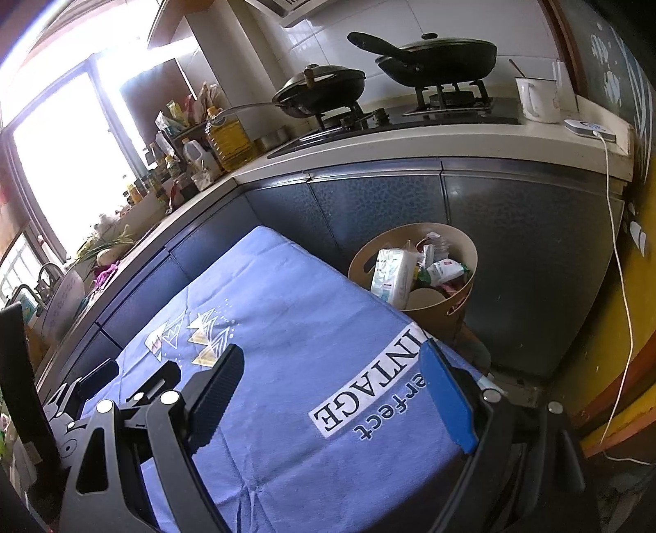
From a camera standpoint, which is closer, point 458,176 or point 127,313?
point 458,176

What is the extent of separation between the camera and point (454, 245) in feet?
1.31

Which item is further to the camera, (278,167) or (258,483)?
(278,167)

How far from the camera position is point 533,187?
29.1cm

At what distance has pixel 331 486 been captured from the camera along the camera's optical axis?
172mm

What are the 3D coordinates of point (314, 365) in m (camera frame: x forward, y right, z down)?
(0.275, -0.018, 0.098)

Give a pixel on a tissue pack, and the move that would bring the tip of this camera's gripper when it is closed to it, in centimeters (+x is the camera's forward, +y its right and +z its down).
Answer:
(392, 274), offset (23.6, 9.1, -4.4)

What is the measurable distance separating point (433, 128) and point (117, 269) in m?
1.07

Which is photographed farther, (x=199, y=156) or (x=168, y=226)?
(x=199, y=156)

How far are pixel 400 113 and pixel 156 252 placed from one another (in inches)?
34.12

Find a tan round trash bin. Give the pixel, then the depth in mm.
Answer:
(445, 306), 304 mm

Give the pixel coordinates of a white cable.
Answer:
[623, 287]

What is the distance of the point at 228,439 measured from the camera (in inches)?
9.30

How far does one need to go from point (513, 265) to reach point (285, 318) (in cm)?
44.9

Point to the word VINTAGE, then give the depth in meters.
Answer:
(369, 388), 0.233 meters

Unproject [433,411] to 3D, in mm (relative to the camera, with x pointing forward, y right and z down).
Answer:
(193, 95, 121)

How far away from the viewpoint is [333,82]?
1.815 feet

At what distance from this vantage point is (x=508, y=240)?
387mm

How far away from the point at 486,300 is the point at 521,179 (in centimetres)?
31.5

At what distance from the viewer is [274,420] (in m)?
0.24

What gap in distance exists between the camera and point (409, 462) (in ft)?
0.55
